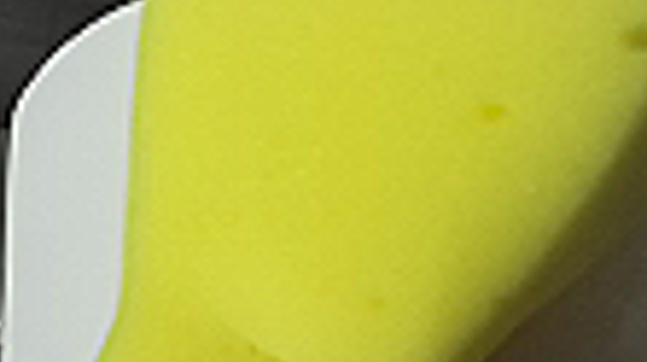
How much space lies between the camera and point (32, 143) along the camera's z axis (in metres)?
0.34

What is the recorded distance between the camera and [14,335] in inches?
14.14

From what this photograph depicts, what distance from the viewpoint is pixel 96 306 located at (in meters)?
0.29

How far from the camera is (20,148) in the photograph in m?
0.35

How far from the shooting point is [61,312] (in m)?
0.32

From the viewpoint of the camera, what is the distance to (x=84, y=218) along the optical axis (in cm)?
29.7

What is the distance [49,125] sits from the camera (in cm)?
32.2

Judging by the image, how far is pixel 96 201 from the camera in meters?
0.29
